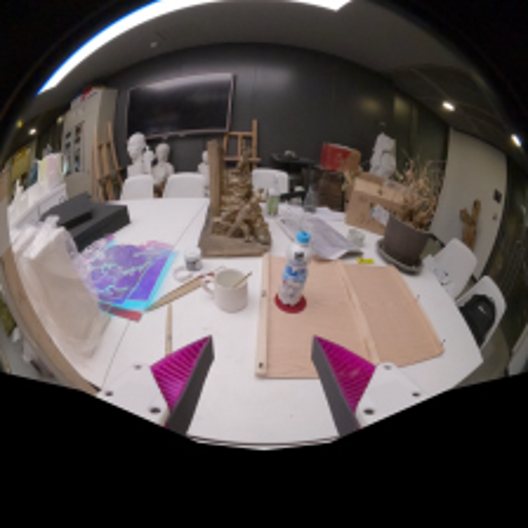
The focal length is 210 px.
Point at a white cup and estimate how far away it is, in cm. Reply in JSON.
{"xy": [229, 300], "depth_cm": 49.7}
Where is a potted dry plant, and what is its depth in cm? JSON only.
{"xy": [420, 185], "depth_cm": 69.2}
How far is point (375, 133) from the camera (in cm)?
217.4
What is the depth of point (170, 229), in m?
0.874
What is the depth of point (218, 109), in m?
1.923
